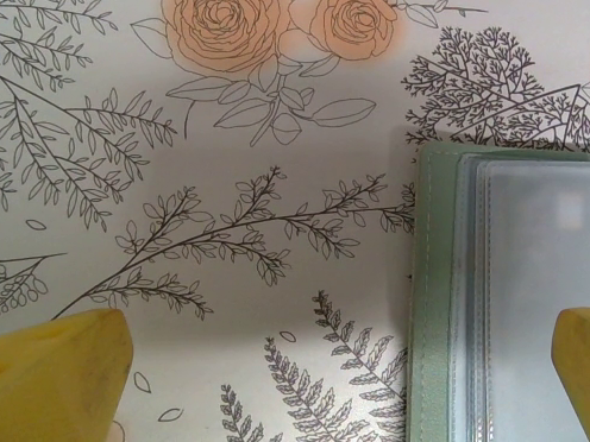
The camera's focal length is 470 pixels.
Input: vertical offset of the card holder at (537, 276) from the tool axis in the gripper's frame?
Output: down: 0.8 inches
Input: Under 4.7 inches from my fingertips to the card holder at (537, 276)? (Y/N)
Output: Y
